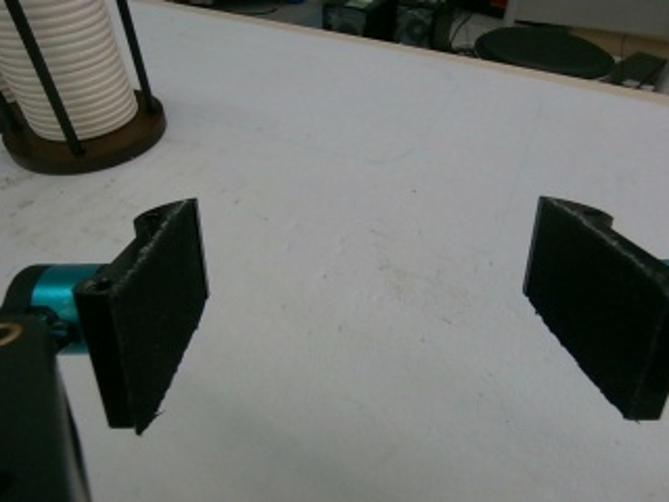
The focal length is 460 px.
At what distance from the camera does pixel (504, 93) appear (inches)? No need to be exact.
Approximately 15 in.
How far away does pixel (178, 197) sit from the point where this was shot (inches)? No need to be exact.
Approximately 11 in.
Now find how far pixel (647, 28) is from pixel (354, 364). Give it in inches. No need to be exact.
Approximately 74 in.
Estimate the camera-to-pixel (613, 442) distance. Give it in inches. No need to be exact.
Approximately 7 in.
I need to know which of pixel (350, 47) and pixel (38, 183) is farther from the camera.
Pixel (350, 47).
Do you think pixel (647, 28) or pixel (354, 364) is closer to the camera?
Pixel (354, 364).
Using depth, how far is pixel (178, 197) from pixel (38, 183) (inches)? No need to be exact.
Approximately 4 in.
